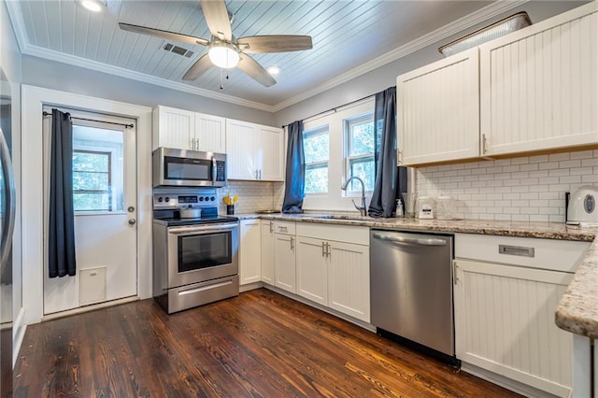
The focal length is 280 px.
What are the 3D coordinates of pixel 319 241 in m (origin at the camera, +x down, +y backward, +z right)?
(0.42, -2.74, 0.20)

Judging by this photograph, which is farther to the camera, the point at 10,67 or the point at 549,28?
the point at 10,67

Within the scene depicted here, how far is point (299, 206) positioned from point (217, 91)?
6.37ft

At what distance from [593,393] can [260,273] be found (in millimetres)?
3280

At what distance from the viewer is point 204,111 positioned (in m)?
3.80

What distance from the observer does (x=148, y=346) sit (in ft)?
7.04

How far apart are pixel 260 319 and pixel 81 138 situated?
2600 millimetres

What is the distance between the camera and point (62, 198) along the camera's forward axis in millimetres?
2641

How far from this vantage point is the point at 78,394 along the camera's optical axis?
1.62 meters

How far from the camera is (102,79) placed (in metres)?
3.03

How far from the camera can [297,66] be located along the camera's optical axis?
313cm

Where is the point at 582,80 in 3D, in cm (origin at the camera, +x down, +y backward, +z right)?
(-68, -161, 164)

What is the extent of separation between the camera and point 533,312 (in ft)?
5.01

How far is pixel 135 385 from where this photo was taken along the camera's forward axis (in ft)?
5.57

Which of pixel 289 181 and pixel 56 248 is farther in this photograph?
pixel 289 181

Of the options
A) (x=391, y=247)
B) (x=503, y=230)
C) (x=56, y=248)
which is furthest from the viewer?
(x=56, y=248)

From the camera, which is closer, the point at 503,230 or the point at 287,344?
the point at 503,230

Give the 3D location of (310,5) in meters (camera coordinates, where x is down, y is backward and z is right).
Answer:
(-1.48, -2.14, 0.09)

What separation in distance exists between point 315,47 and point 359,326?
8.65ft

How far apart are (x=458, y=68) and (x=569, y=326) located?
2153 millimetres

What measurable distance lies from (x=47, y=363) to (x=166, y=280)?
1024 mm

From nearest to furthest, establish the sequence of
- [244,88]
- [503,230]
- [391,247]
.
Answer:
[503,230] < [391,247] < [244,88]

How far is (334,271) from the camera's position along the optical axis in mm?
2607
